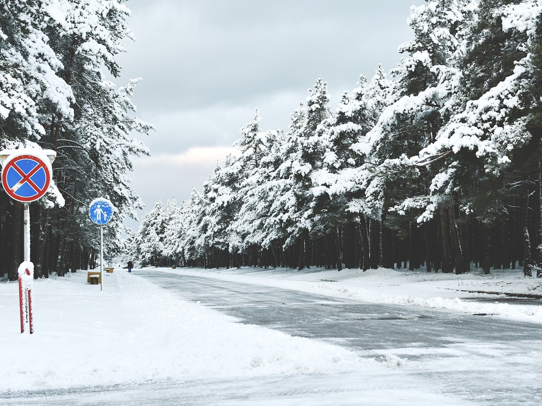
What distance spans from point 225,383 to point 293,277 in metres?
34.2

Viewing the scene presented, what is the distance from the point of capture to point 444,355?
22.6 ft

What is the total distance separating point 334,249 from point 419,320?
46.0 metres

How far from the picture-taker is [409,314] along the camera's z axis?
12.3m

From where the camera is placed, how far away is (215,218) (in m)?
66.3

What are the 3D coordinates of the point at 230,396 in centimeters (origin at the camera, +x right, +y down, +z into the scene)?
(-40, 191, 511)

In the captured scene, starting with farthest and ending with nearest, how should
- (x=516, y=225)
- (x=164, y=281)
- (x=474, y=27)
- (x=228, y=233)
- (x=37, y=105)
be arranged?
(x=228, y=233)
(x=516, y=225)
(x=164, y=281)
(x=474, y=27)
(x=37, y=105)

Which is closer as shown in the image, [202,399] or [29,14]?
[202,399]

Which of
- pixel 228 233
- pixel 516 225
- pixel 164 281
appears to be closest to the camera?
pixel 164 281

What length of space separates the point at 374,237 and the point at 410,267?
233 inches

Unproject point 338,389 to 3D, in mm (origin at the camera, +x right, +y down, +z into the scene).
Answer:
(676, 1869, 5203)

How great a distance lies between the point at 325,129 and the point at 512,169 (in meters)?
16.0

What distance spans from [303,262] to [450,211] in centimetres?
2120

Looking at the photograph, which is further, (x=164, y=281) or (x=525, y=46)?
(x=164, y=281)

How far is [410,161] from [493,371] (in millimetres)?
16522

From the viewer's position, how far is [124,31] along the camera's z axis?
2442cm

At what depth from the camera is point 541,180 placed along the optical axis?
21649mm

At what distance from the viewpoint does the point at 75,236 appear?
1223 inches

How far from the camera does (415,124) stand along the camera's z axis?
2747 centimetres

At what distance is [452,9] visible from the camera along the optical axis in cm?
2781

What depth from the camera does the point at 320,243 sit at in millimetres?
60730

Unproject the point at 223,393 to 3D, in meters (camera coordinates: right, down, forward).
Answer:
(-0.48, 1.94, 5.26)

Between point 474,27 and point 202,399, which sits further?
point 474,27
